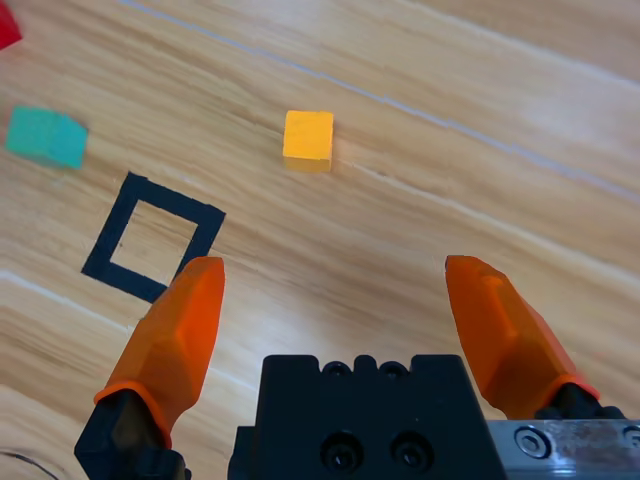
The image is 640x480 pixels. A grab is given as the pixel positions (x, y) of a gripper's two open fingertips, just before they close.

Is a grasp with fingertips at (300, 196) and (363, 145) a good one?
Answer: No

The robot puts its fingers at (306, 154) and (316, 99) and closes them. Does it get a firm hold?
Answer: No

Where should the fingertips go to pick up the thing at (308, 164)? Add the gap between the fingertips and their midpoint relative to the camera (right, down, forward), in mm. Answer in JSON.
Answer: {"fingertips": [[277, 145], [344, 150]], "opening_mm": 61, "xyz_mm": [-8, -89, 350]}

